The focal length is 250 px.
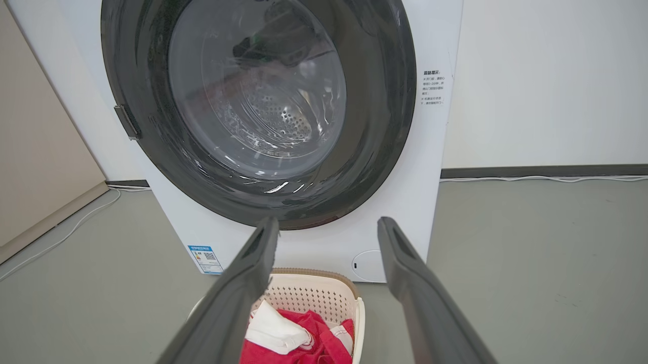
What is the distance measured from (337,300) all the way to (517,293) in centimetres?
41.6

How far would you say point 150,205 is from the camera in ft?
3.448

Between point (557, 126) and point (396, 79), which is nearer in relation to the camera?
point (396, 79)

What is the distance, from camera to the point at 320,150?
43.0 centimetres

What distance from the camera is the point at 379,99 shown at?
1.109 ft

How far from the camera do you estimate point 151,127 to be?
0.433m

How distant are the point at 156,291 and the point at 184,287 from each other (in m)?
0.083

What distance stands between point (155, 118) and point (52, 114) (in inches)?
35.88

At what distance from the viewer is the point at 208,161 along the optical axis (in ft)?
1.544

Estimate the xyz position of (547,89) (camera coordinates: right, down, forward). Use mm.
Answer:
(639, -265, 689)

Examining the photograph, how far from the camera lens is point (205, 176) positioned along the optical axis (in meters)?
0.476

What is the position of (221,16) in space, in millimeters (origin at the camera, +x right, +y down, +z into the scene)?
(-150, -243, 359)

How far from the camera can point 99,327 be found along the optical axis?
0.608 m

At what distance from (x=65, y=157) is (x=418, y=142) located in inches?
53.55

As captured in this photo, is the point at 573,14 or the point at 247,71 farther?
the point at 573,14

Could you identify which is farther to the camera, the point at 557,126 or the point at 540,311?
the point at 557,126

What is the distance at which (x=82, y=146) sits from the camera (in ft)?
3.465

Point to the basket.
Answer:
(314,293)
